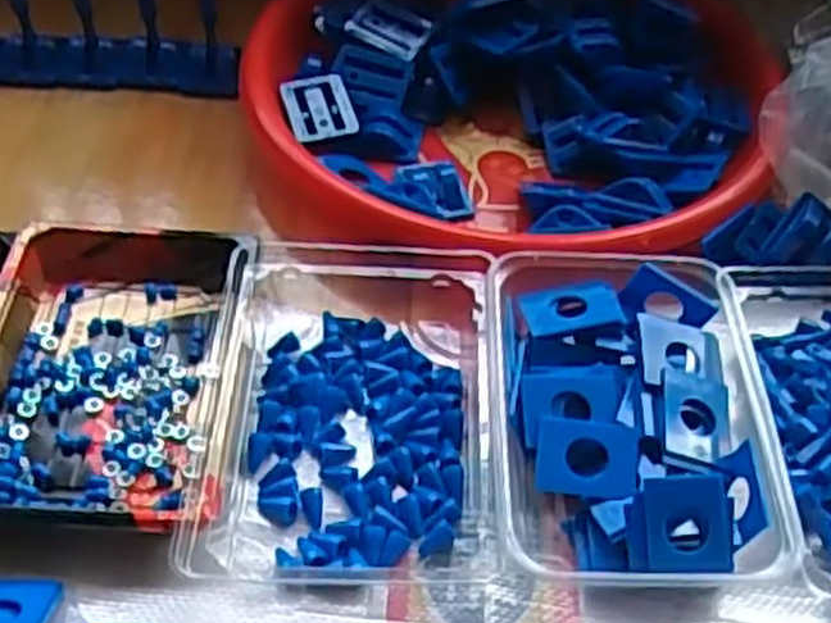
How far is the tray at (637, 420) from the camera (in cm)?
42.7
